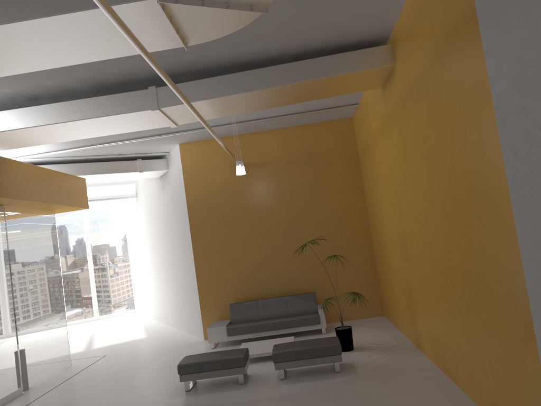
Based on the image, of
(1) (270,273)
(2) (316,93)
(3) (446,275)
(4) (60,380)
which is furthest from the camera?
(1) (270,273)

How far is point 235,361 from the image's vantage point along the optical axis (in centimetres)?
681

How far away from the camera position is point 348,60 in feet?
20.7

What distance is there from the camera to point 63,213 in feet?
55.8

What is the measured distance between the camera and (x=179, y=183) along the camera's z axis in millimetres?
11103

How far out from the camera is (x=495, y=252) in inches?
154

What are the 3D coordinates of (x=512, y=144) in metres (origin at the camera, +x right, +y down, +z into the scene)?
(1.78, -0.43, 3.44)

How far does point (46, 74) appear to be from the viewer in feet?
19.6

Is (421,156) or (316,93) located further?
(316,93)

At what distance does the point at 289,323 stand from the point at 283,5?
625cm

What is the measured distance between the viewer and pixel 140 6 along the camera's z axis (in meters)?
3.90

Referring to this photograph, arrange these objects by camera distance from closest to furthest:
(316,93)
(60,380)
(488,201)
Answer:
(488,201), (316,93), (60,380)

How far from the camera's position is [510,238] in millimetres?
3593

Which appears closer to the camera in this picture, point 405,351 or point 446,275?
point 446,275

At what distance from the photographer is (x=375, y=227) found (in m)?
9.71

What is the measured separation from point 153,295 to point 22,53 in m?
11.3

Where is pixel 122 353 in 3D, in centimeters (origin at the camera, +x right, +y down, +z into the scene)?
(-326, 332, 1034)

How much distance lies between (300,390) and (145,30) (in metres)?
4.74

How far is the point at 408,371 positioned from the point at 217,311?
204 inches

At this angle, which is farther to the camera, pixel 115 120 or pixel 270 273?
pixel 270 273

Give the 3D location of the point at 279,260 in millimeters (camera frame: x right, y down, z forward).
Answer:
(196, 1300, 10527)

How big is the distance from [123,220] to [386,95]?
1336 cm

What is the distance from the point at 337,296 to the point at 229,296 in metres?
2.43
